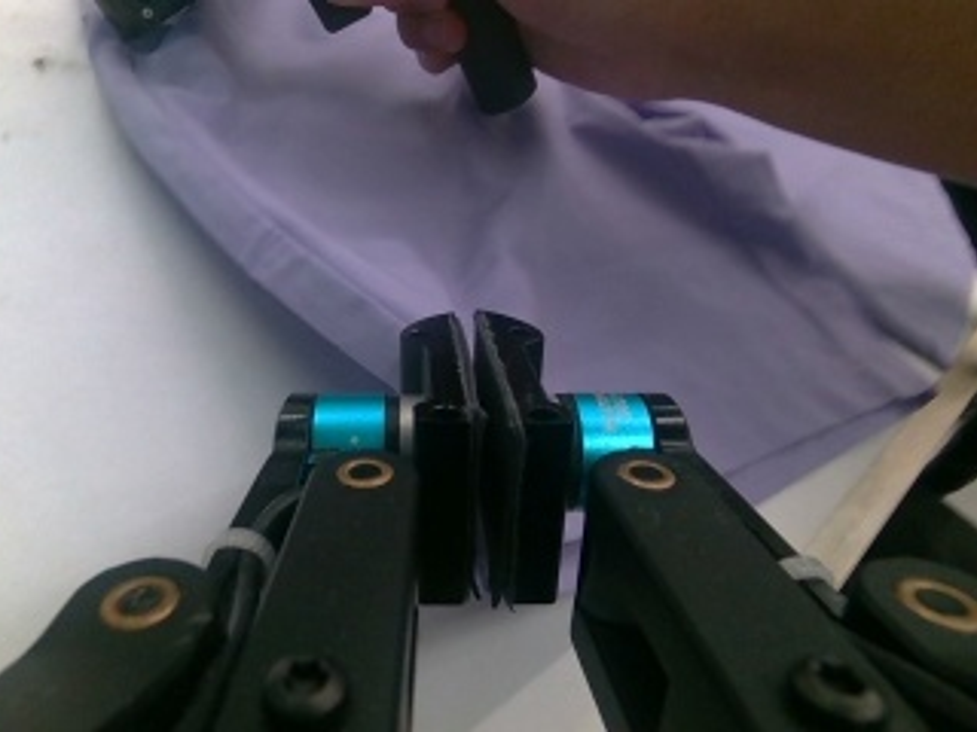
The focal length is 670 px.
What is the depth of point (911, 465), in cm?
20.6
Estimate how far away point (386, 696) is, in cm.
4.6
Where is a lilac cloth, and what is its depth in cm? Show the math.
Pixel: (731, 263)
Edge pixels: (111, 104), (919, 362)
Size in pixels = √((919 − 111)² + (362 − 104)²) = 848 px
Real size ≈ 29.0 cm
Distance from the camera = focal length × real size / size in pixels = 670 × 29.0 / 848 = 22.9 cm
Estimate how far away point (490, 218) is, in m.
0.222
